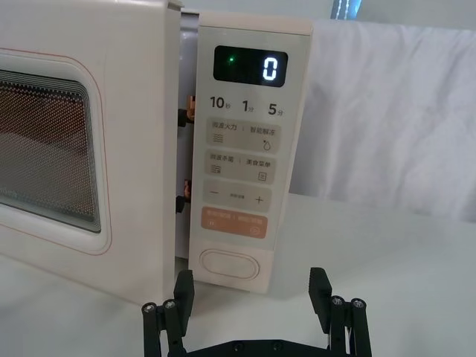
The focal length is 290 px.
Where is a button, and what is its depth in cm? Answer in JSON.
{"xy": [230, 264], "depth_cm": 28.1}
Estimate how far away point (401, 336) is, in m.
0.28
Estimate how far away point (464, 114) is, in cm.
52.4
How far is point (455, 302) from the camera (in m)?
0.33
